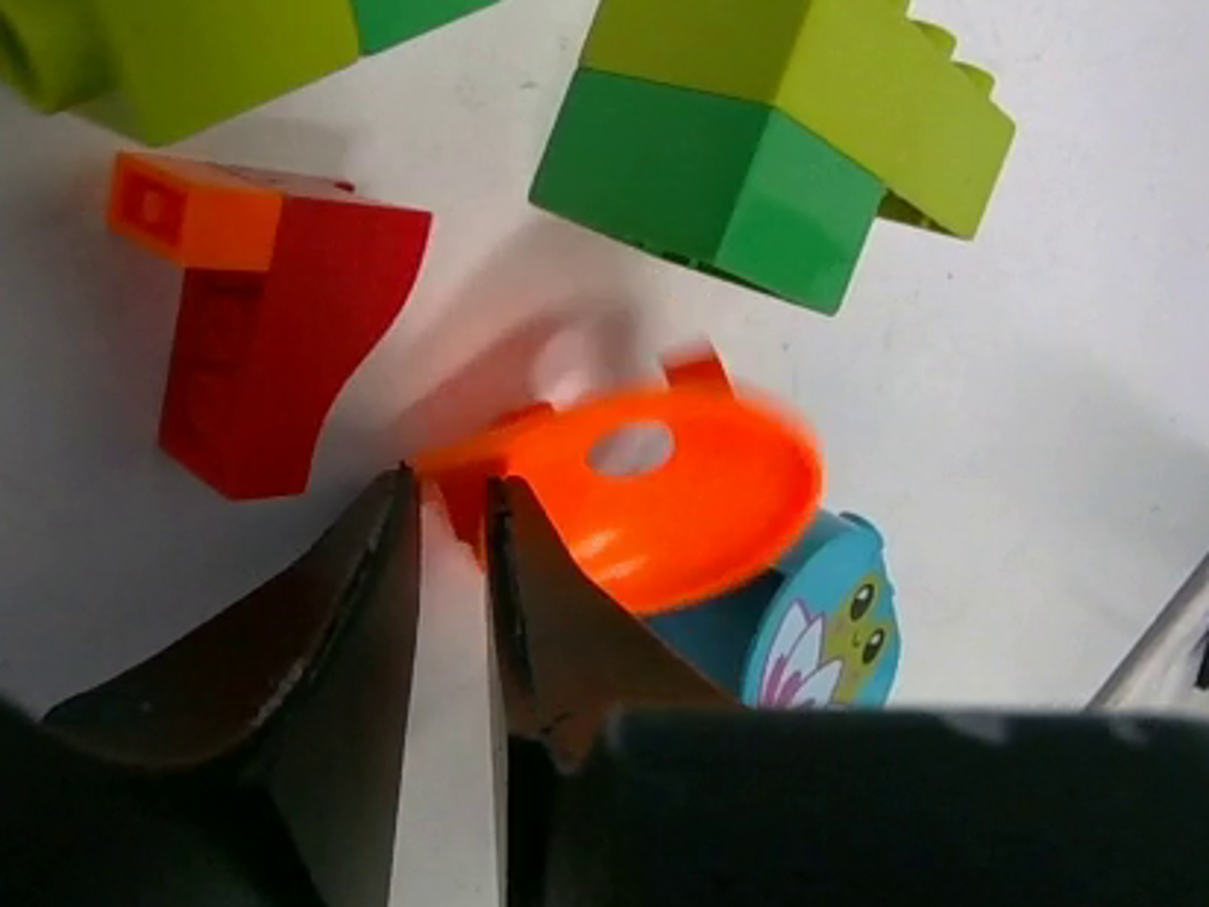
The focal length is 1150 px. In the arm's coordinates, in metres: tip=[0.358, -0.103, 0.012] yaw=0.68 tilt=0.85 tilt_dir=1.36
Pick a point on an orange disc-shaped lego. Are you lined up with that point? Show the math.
Orange disc-shaped lego: at (661, 485)
Spot straight below the gripper: (446, 494)
Gap right in the picture ≈ 0.030 m
Gap up in the picture ≈ -0.005 m
Picture right, in the arm's axes = (cos(yaw), sin(yaw)) = (cos(0.68), sin(0.68)) = (0.778, 0.629)
Picture up, in the arm's axes = (-sin(yaw), cos(yaw)) = (-0.629, 0.778)
Move = gap right · picture right + gap up · picture up = 0.030 · (0.778, 0.629) + (-0.005) · (-0.629, 0.778) = (0.026, 0.015) m
Target = tip + move = (0.358, -0.103) + (0.026, 0.015) = (0.384, -0.088) m
Length of the move = √(0.026² + 0.015²) = 0.030 m
Lined up (within 0.02 m)? 0.030 ≥ 0.02, so no
